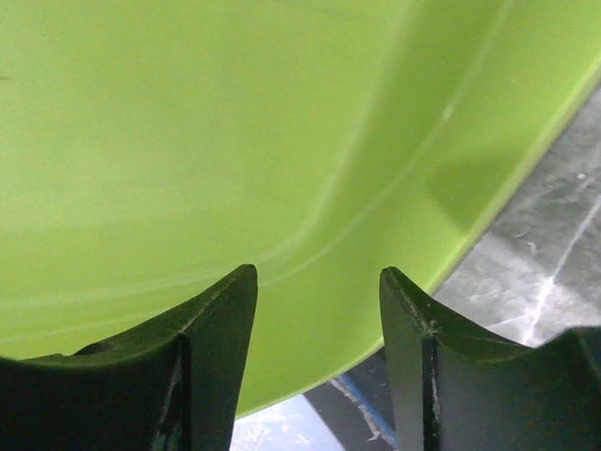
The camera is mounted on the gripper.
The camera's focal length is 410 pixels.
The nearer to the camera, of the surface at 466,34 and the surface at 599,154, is the surface at 599,154.
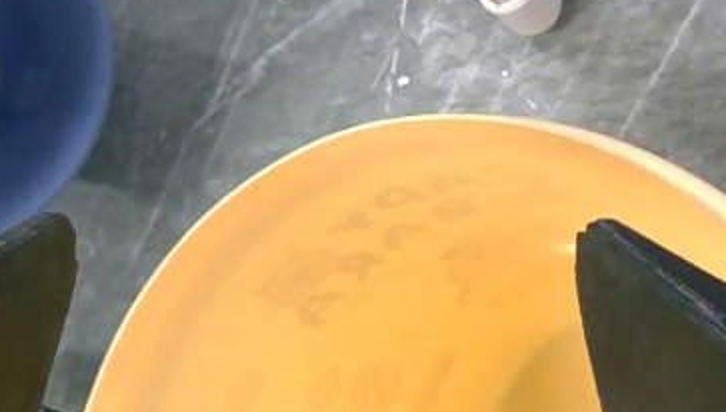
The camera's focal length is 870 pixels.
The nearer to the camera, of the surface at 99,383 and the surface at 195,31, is the surface at 99,383.
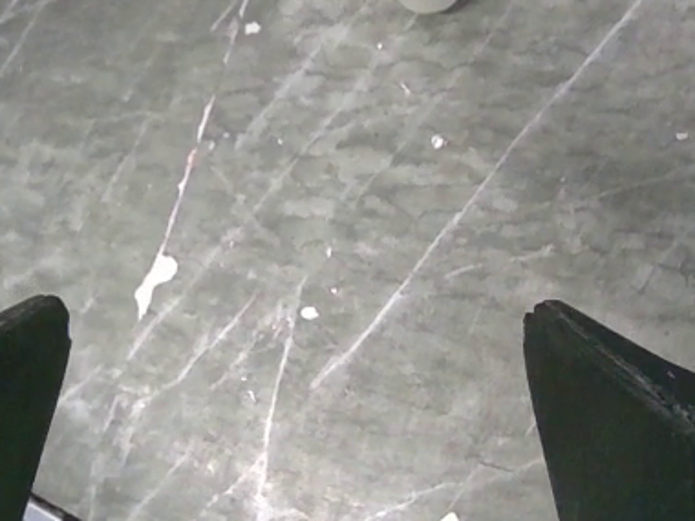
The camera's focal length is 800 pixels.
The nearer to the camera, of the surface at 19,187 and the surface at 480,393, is the surface at 480,393.
